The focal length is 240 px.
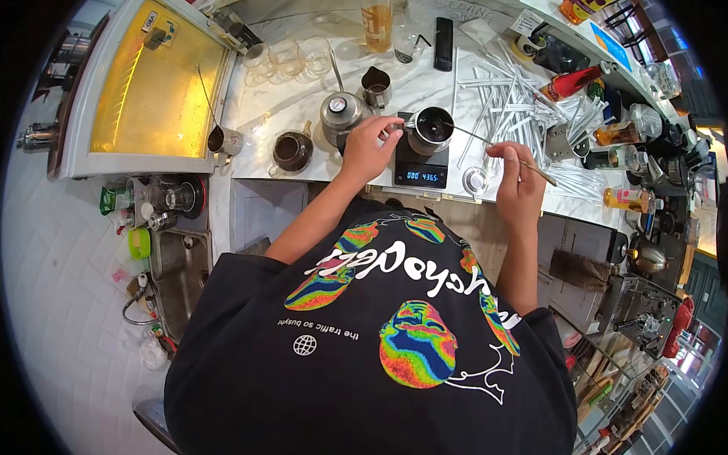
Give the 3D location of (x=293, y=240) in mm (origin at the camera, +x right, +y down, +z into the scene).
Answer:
(-111, 20, 366)

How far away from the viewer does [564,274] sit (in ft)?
2.690

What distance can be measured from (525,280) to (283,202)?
3.120 ft

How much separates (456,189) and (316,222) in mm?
376

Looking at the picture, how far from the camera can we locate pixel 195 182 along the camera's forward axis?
591mm

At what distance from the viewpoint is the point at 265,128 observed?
23.15 inches

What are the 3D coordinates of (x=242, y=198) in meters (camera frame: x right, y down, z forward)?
(-0.388, -0.096, 0.696)

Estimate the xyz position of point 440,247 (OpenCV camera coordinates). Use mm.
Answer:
(111, 29, 334)

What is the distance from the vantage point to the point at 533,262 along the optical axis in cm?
29.6

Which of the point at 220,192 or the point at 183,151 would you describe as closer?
the point at 183,151

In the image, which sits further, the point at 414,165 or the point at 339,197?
the point at 414,165

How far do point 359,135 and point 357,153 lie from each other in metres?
0.033

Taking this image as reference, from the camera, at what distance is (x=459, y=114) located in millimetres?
541

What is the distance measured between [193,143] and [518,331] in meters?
0.772

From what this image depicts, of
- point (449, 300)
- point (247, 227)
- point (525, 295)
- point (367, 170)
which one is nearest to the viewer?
point (449, 300)

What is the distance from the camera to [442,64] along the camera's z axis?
20.14 inches

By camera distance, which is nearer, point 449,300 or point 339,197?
point 449,300

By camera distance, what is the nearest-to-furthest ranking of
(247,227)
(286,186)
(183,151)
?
1. (183,151)
2. (247,227)
3. (286,186)

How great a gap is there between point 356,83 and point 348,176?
1.082 feet

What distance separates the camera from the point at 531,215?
0.263 metres

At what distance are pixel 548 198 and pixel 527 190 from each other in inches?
17.64

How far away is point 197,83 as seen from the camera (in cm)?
42.6

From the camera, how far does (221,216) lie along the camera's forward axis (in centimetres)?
63.5
